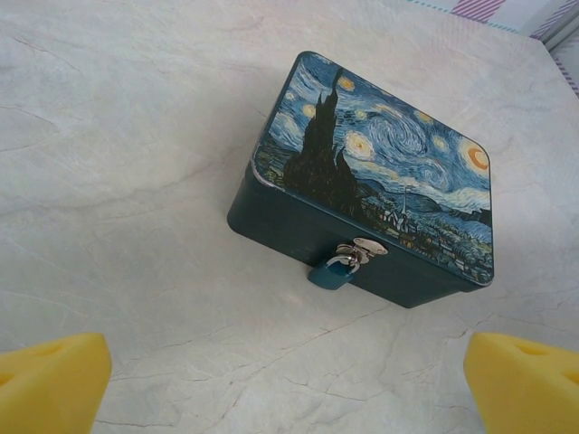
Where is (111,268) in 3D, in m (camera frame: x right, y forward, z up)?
(-0.106, 0.218, -0.031)

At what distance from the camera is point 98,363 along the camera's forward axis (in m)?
0.089

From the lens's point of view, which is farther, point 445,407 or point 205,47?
point 205,47

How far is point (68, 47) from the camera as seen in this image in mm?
276

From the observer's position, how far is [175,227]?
0.802ft

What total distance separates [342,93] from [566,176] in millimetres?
402

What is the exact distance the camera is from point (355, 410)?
23.4 cm

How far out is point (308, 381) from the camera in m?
0.231

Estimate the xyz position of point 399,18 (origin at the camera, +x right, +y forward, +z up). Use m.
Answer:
(0.161, 0.493, 0.280)

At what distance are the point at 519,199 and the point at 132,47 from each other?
434 millimetres

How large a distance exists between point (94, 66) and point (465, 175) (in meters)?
0.298

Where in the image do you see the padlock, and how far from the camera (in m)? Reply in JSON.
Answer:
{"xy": [333, 271], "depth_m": 0.245}

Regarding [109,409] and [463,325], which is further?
[463,325]

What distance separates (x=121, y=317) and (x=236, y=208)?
9.6 centimetres

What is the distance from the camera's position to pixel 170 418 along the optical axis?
19.5 centimetres

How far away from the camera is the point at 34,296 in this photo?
0.197m

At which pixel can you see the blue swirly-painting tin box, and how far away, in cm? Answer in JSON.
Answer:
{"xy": [380, 181], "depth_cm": 22.8}

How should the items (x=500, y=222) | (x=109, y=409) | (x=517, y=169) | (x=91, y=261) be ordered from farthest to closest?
1. (x=517, y=169)
2. (x=500, y=222)
3. (x=91, y=261)
4. (x=109, y=409)

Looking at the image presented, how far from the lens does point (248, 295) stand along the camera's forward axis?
24.2 centimetres
